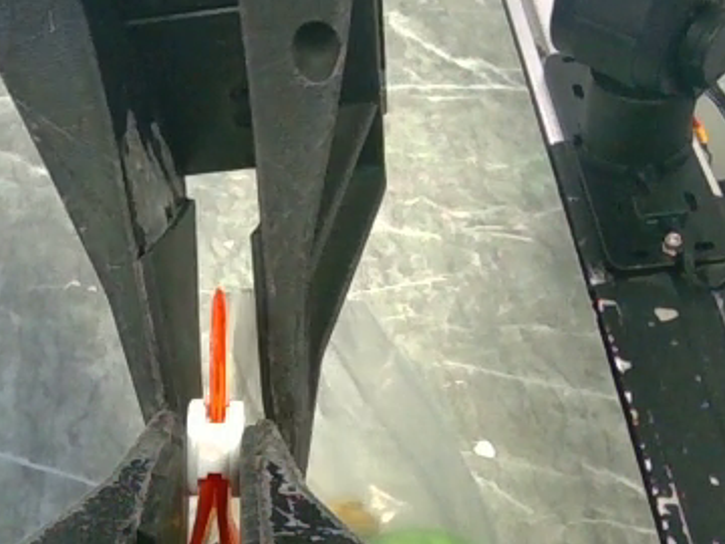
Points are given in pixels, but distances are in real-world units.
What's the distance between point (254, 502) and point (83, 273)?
49.6 cm
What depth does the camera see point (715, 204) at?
53.9 cm
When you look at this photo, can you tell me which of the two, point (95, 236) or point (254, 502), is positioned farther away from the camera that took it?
point (95, 236)
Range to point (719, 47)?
47.5 cm
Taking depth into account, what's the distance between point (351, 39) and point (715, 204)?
43.3 cm
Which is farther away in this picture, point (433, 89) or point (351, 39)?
point (433, 89)
